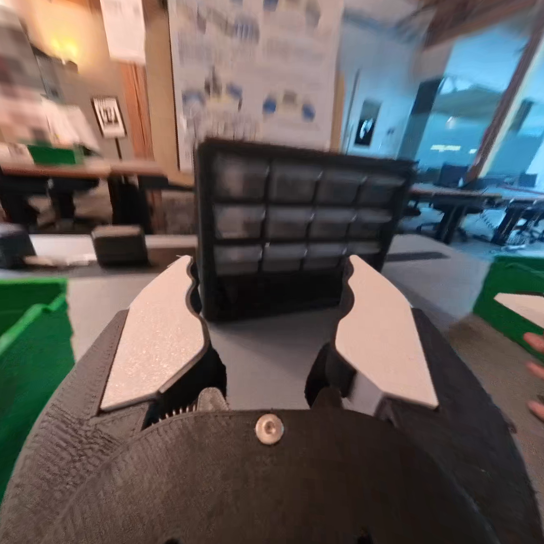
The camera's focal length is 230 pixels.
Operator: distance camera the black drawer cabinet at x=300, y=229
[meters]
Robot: Looks like 0.282 m.
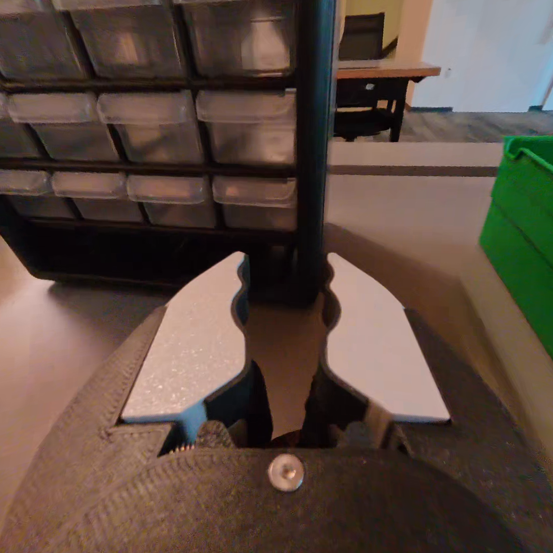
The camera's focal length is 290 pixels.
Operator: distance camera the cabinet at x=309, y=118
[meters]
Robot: Looks like 0.144 m.
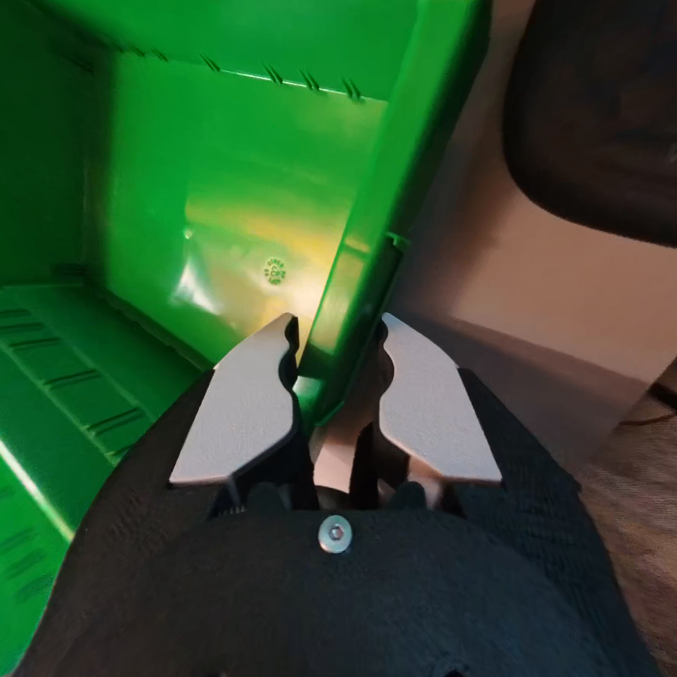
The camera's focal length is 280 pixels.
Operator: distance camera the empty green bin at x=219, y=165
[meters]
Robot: Looks like 0.170 m.
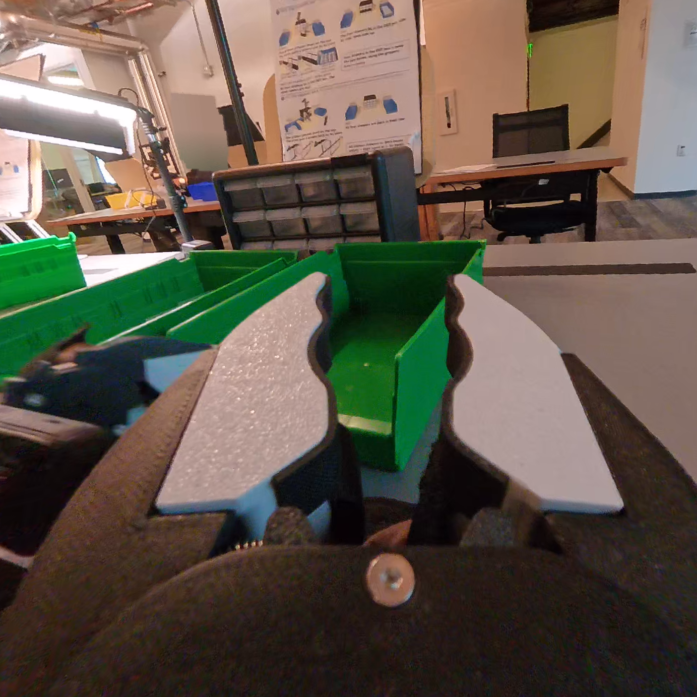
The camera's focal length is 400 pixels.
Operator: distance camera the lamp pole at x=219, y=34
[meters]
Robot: Looks like 1.609 m.
